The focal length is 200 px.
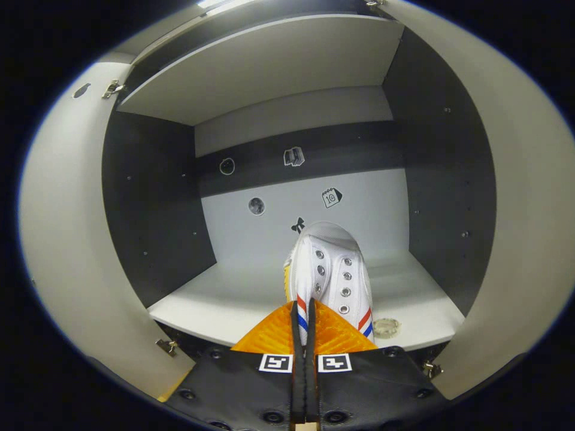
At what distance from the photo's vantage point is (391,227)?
1.419 feet

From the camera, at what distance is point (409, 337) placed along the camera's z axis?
0.541ft

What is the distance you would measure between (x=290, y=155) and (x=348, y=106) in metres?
0.214

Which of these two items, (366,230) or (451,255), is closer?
(451,255)

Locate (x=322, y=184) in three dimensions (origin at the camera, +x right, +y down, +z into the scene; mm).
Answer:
(85, -88, 458)

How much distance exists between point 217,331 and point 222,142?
1.778 ft

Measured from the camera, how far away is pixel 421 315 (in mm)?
196

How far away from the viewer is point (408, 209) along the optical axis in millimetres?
406

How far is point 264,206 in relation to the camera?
0.515 metres

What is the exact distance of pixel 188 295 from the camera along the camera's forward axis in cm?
38.9

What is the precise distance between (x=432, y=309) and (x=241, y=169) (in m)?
0.566

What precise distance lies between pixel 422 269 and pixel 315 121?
47.1cm

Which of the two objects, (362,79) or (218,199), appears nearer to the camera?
(362,79)

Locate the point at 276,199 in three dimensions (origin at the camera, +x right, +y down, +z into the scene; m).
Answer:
(-0.029, -0.049, 0.501)

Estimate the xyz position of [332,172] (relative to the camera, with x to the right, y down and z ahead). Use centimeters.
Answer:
(10.7, -11.9, 44.6)

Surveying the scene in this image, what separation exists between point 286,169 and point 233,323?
0.413 m

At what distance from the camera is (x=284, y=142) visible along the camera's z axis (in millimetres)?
464

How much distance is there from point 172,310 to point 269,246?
33.1cm

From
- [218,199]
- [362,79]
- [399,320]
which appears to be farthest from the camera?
[218,199]

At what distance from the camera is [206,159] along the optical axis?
53.8 centimetres

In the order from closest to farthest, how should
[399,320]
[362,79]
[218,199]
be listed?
[399,320] < [362,79] < [218,199]

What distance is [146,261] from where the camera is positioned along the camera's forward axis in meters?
0.356

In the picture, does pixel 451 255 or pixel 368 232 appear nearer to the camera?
pixel 451 255
